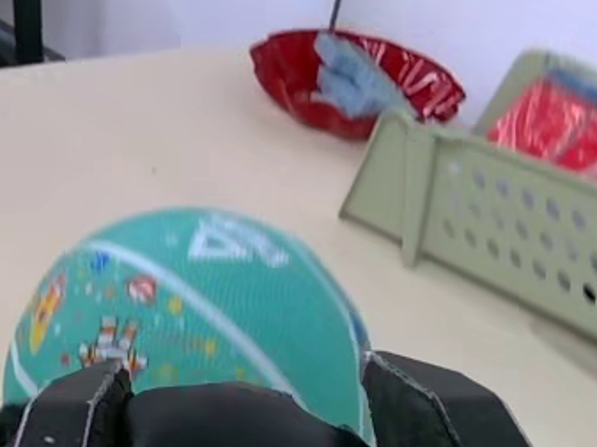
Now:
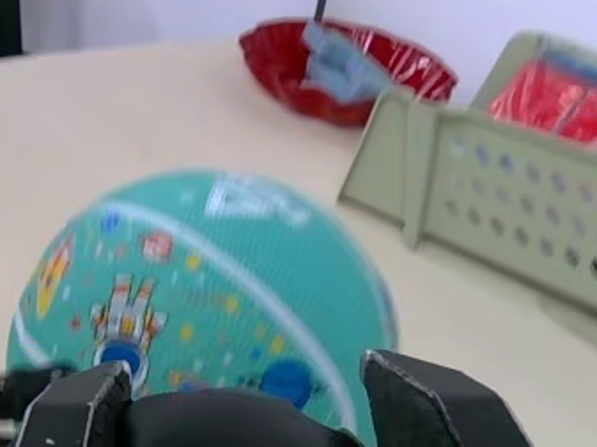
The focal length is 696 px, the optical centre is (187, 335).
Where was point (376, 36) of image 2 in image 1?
[388, 46]
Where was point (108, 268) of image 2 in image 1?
[96, 308]
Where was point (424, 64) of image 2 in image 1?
[433, 78]
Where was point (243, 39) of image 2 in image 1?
[254, 50]
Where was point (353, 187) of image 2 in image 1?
[354, 204]
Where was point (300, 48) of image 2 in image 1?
[311, 59]
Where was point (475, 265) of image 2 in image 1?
[471, 285]
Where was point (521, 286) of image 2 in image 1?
[515, 307]
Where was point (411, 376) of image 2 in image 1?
on the gripper
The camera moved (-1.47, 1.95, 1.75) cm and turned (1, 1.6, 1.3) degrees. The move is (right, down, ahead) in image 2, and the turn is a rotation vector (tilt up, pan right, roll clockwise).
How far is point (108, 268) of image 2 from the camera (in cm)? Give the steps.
Match in image 1: (96, 308)
Lens distortion: small
Corrected for the turn = (96, 308) rotated by (-1, -1.6, -1.3) degrees = (76, 322)
Disparity in y = 322 - 268 = 54 px
Pixels from centre = 322 - 335 = -13 px
Depth = (focal length × move down - pixels from centre × move ahead) / disparity = (696 × 1.95 - (-13) × 1.75) / 54 = (1357.2 - (-22.75)) / 54 = 1379.95 / 54 = 25.6 cm
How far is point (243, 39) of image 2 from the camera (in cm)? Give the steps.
Match in image 1: (254, 50)
Lens distortion: small
Corrected for the turn = (254, 50) rotated by (-1, -1.6, -1.3) degrees = (228, 63)
Disparity in y = 63 - 39 = 24 px
Pixels from centre = 63 - 335 = -272 px
Depth = (focal length × move down - pixels from centre × move ahead) / disparity = (696 × 1.95 - (-272) × 1.75) / 24 = (1357.2 - (-476)) / 24 = 1833.2 / 24 = 76.4 cm
